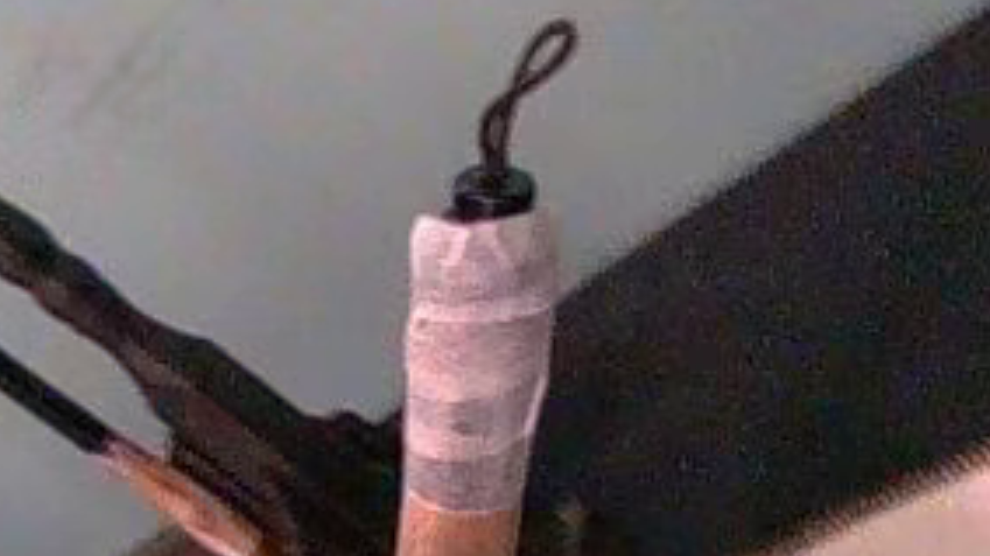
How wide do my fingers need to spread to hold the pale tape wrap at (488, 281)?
about 1.3 cm
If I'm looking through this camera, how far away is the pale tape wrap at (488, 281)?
about 12.1 cm
